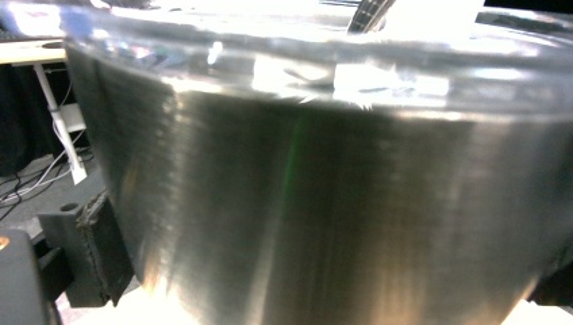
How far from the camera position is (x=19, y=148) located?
153.4cm

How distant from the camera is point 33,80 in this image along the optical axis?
1.451 m

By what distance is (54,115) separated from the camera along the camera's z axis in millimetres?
1482

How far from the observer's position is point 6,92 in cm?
135.0

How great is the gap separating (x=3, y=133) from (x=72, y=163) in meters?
0.314

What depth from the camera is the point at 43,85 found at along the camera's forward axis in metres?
1.397

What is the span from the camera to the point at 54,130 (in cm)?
157.4

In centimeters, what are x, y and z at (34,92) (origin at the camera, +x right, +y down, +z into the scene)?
(-129.0, -35.8, 148.8)

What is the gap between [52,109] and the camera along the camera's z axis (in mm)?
1463

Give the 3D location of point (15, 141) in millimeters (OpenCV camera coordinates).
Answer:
(-1407, -110, 1510)

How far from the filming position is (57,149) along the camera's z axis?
1.690 m

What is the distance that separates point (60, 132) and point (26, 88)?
24.6 centimetres

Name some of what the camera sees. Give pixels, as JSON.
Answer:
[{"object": "steel pot", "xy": [338, 203]}]
